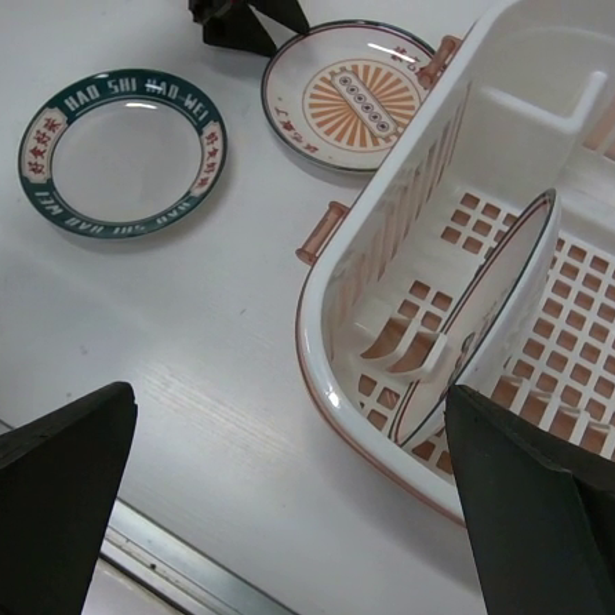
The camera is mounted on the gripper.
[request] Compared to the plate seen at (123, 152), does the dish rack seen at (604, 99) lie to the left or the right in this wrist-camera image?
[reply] right
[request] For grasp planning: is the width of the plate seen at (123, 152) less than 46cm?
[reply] yes
